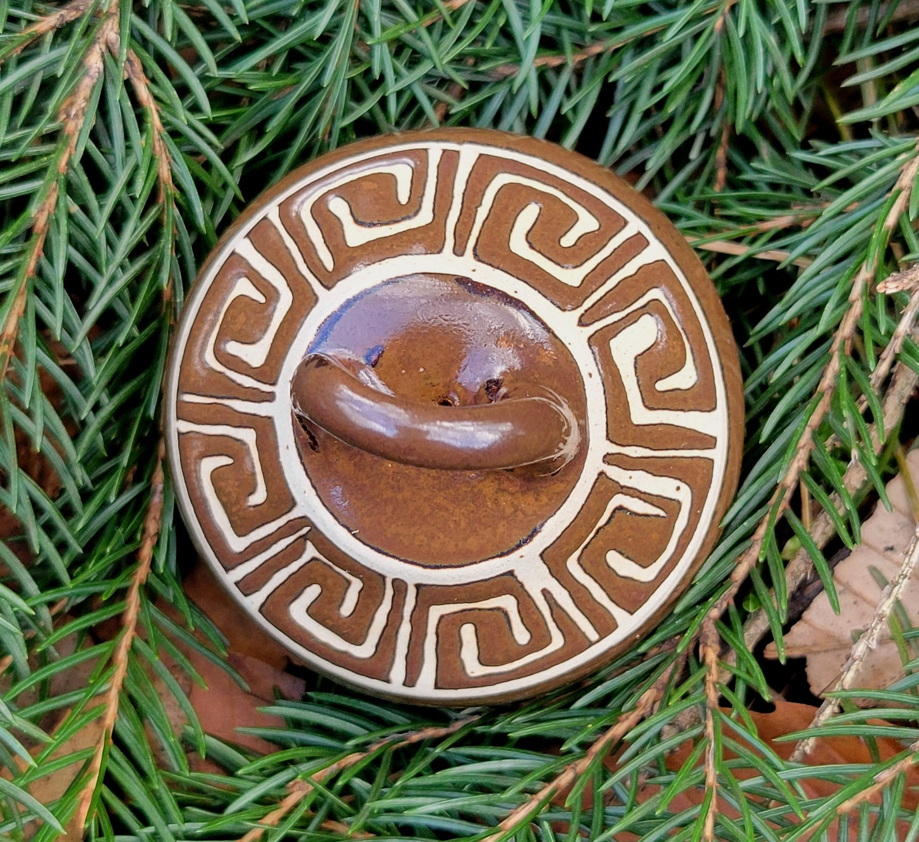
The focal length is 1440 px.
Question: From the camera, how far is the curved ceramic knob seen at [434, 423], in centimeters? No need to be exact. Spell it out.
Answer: Twenty-three centimetres

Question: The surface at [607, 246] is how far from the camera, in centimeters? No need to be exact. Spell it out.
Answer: Twenty-seven centimetres

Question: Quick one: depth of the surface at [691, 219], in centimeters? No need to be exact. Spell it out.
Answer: Thirty centimetres

